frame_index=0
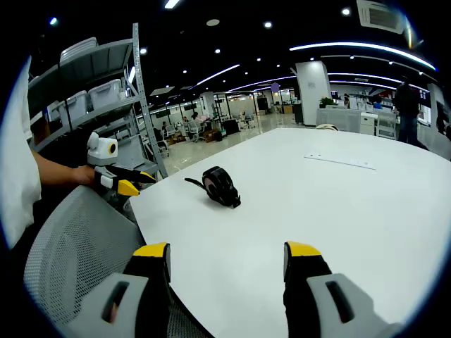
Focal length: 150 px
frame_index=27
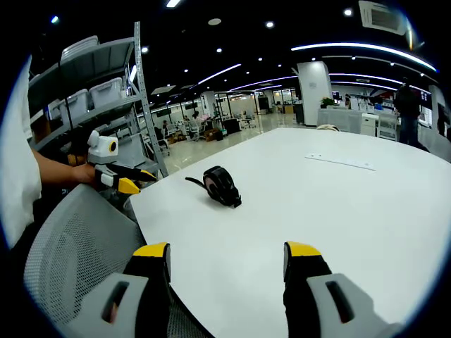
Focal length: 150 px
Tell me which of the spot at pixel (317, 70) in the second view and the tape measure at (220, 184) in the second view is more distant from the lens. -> the spot at pixel (317, 70) in the second view
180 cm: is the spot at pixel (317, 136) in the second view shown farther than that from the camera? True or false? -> false
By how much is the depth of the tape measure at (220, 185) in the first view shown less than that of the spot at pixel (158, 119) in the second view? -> 470.5 cm
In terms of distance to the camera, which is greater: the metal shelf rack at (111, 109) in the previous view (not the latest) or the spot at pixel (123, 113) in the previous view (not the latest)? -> the spot at pixel (123, 113) in the previous view (not the latest)
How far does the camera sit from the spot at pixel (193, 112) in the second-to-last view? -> 552.7 cm
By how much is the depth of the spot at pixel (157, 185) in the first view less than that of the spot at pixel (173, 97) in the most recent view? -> 450.9 cm
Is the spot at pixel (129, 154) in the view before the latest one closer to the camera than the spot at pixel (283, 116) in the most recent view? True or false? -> true
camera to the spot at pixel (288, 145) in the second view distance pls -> 70.6 cm
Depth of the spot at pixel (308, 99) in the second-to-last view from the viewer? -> 423.4 cm
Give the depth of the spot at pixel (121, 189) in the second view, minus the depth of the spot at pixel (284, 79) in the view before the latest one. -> -465.0 cm
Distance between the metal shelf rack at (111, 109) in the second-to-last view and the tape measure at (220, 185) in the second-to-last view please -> 94.6 cm
